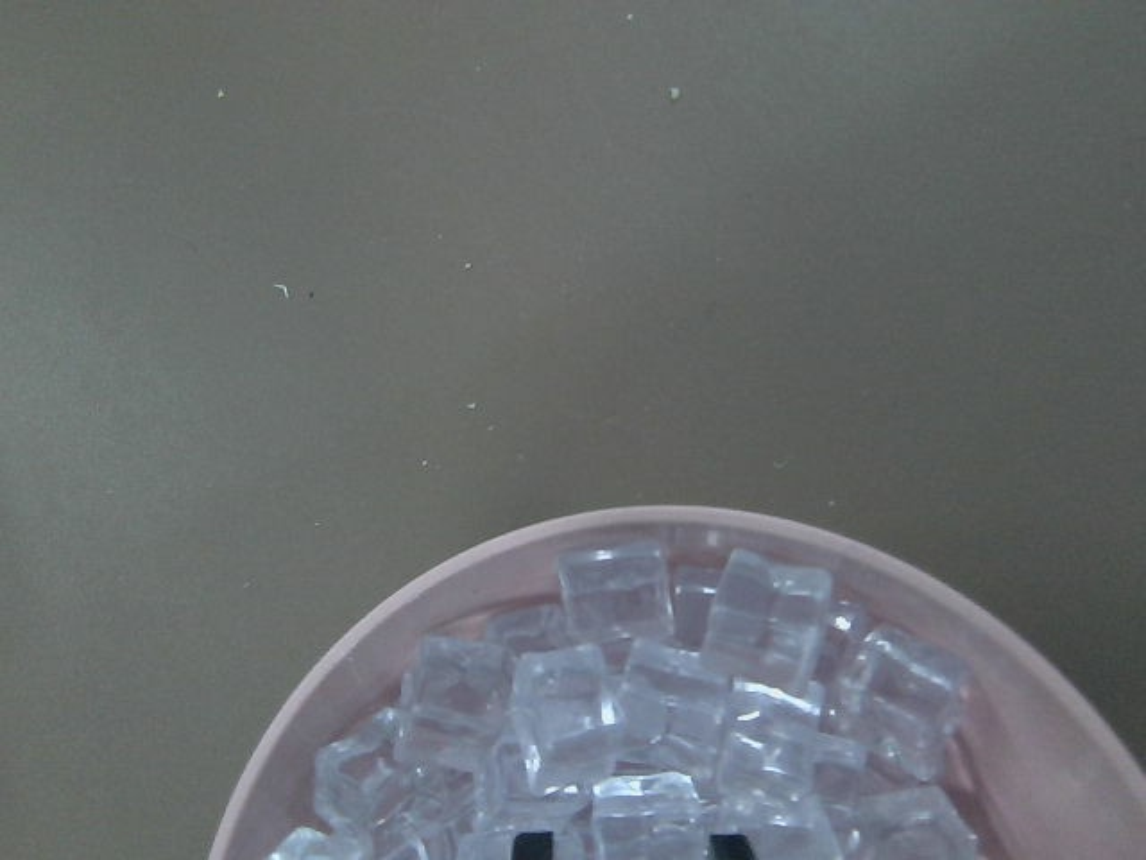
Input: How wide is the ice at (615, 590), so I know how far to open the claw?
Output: Approximately 2.4 cm.
